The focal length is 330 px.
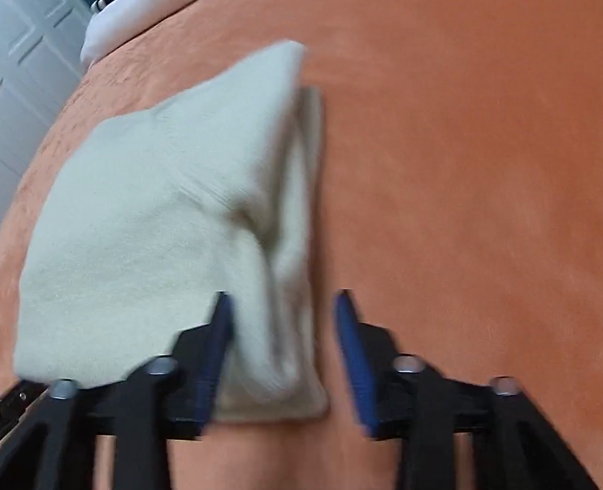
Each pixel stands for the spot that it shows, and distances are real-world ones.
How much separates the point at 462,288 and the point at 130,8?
96.9 cm

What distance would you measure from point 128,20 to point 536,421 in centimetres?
102.6

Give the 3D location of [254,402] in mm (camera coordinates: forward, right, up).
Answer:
(127, -18, -65)

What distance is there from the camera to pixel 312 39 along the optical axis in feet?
1.011

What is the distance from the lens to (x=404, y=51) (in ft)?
0.798

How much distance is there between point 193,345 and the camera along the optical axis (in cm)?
8.9

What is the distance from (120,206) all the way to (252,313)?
0.358 feet

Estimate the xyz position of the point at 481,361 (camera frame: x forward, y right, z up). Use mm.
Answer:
(130, 81, -53)

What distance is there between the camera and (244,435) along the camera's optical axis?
0.503ft

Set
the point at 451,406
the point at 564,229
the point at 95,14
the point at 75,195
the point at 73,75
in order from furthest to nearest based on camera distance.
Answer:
the point at 73,75
the point at 95,14
the point at 75,195
the point at 564,229
the point at 451,406

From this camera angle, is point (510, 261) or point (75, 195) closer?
point (510, 261)

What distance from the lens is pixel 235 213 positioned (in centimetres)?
14.9

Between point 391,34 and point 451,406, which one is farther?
point 391,34

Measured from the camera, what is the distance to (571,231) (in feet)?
0.437

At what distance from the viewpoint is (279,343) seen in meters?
0.125

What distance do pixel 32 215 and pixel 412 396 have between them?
1.860 feet

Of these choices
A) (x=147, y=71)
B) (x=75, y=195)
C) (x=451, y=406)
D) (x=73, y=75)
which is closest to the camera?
(x=451, y=406)

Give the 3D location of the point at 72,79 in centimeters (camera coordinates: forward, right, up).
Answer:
(131.3, -120.6, 85.9)

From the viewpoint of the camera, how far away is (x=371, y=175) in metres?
0.199

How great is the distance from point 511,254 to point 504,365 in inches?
2.15

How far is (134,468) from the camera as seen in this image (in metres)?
0.047

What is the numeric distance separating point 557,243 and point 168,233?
7.79 inches

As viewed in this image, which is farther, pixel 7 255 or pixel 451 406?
pixel 7 255
